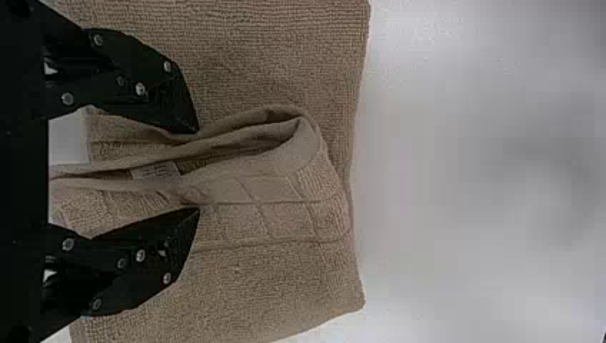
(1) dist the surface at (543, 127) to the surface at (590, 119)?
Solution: About 6.3 cm
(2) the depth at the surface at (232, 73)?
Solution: About 21.2 cm
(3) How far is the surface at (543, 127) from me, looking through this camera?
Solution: About 30.0 cm
